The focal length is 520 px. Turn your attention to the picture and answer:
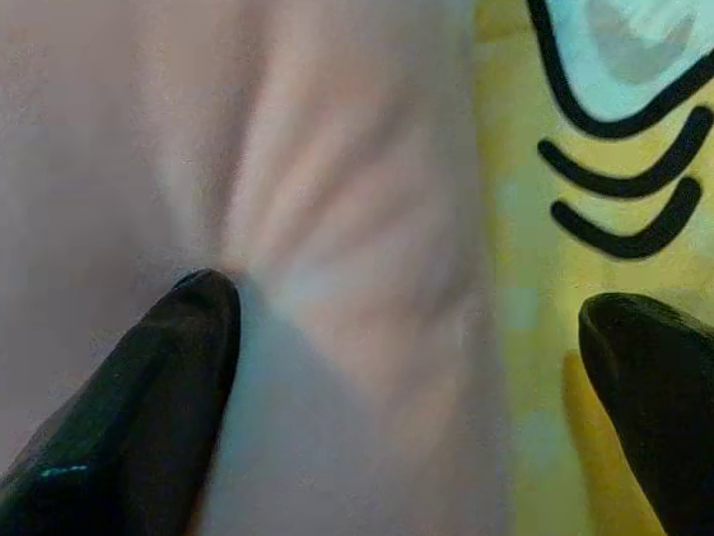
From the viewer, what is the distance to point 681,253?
124 millimetres

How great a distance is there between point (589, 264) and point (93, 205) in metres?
0.110

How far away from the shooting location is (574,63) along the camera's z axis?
0.139 meters

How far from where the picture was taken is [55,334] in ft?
0.288

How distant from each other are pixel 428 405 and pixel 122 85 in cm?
7.6

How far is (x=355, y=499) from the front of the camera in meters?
0.084

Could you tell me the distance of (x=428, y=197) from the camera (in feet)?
0.335

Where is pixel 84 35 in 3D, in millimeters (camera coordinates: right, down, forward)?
(-45, -39, 86)

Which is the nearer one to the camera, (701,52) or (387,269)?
(387,269)

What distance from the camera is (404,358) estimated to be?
90 millimetres

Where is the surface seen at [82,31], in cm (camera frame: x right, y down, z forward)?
(-4.5, -3.9, 8.6)

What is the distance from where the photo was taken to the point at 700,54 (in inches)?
5.18

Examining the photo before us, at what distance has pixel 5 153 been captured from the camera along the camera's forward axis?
3.44 inches

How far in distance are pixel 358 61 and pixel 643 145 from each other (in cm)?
8.5

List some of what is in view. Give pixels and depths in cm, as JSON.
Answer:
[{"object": "yellow duvet", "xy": [602, 126], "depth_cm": 13.5}, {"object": "pink fabric", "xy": [119, 113], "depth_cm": 9.1}]

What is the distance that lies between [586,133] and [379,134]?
2.74 inches

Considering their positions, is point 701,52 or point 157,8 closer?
point 157,8
